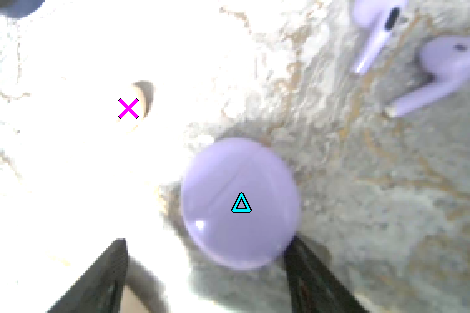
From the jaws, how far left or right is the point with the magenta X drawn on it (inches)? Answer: left 1.7
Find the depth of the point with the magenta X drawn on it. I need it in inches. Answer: 4.6
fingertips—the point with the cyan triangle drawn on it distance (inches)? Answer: 1.1
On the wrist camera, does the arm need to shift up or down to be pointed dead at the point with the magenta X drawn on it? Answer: up
